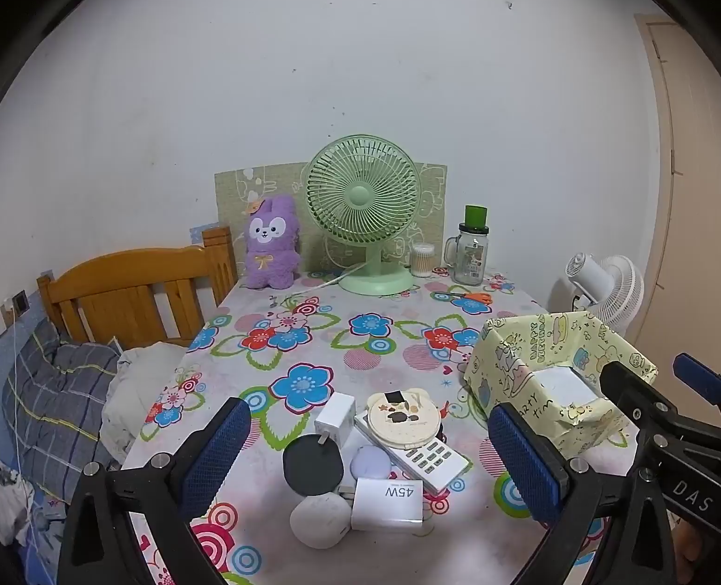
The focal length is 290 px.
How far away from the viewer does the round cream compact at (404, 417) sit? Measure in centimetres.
~26.1 centimeters
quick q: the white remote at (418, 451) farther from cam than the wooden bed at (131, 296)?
No
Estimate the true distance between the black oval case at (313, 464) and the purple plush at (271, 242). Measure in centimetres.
~50.0 centimeters
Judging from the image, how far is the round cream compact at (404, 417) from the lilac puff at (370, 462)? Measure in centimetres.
~5.7 centimeters
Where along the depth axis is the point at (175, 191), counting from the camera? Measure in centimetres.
~62.3 centimeters
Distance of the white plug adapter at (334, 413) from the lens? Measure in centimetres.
~26.2 centimeters
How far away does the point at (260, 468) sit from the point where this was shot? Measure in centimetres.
~23.2 centimeters
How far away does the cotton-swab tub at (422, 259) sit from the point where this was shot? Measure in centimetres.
~68.7 centimeters
